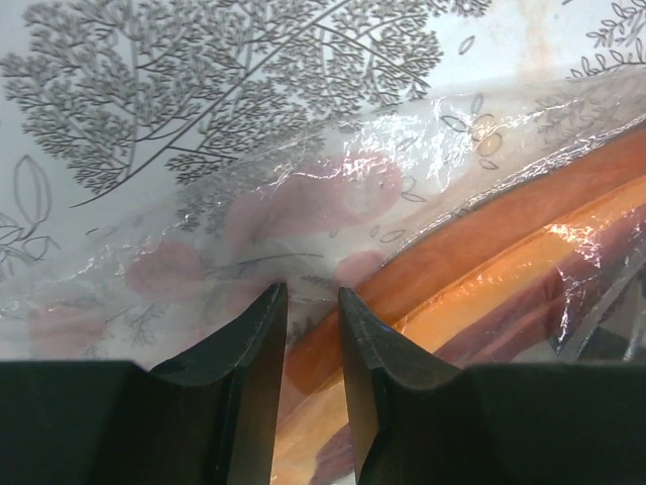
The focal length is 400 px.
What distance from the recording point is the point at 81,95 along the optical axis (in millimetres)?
99

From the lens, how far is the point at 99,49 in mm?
95

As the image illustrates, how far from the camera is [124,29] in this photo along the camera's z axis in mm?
94

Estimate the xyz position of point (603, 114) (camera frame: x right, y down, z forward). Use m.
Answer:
(0.105, -0.048, 0.143)

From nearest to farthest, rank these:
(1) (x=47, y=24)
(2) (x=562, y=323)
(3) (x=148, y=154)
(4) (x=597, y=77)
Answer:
(1) (x=47, y=24) < (3) (x=148, y=154) < (4) (x=597, y=77) < (2) (x=562, y=323)

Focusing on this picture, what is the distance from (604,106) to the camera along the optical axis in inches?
5.55

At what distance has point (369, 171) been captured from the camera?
0.433 ft

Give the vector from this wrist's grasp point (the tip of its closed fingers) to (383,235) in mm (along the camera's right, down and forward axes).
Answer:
(27, -22, -1)

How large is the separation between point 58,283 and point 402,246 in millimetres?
120

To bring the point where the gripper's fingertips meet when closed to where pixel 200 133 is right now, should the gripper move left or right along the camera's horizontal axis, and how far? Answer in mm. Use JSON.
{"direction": "left", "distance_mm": 31}

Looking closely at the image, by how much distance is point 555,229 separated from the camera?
14.2 cm

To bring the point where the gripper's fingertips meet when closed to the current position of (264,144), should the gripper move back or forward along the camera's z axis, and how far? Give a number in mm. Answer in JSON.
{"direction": "back", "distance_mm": 31}

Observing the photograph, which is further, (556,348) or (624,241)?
(556,348)

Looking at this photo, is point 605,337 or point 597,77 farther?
point 605,337

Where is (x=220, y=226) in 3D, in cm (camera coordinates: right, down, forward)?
(-3.1, -0.6, 13.0)

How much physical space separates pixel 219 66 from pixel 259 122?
0.060 feet

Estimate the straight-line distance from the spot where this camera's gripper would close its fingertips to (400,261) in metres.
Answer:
0.04

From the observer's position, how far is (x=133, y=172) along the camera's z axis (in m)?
0.11

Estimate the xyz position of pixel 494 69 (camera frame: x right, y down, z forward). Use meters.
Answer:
(0.056, -0.055, 0.123)

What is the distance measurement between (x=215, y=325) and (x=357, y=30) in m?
0.11

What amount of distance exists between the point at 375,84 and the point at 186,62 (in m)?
0.05

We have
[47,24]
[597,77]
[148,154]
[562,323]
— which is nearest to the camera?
[47,24]

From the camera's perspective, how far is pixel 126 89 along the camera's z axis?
0.331 feet

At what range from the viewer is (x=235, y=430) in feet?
0.20

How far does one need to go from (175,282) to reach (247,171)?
0.157 feet

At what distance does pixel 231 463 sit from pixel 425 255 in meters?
0.11

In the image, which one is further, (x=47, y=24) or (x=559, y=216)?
(x=559, y=216)
